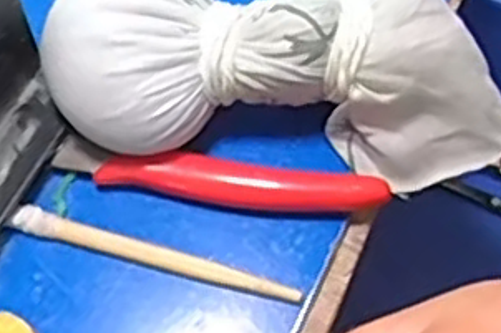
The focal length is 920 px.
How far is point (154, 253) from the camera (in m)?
0.29
